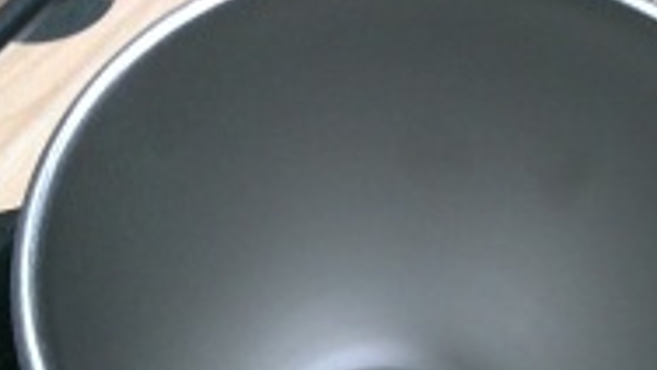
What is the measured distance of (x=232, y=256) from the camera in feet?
0.398

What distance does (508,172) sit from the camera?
0.121 meters

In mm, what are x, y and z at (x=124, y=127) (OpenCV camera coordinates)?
(-22, -6, 83)

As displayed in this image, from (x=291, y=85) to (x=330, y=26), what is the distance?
10 mm

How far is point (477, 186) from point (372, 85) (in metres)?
0.026

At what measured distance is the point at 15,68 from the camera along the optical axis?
10.35 inches

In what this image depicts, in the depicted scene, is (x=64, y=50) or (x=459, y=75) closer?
(x=459, y=75)

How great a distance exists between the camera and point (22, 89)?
0.257m

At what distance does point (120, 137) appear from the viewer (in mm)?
83

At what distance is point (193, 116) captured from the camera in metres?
0.103

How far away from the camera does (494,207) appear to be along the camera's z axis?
0.126 meters

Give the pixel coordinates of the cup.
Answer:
(438, 291)

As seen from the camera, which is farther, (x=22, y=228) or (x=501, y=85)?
(x=501, y=85)

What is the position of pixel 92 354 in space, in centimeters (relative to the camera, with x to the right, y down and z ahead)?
(-2.4, 1.7, 7.7)

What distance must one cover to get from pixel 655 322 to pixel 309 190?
56 millimetres

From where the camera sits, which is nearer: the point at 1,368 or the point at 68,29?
the point at 1,368

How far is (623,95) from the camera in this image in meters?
0.103
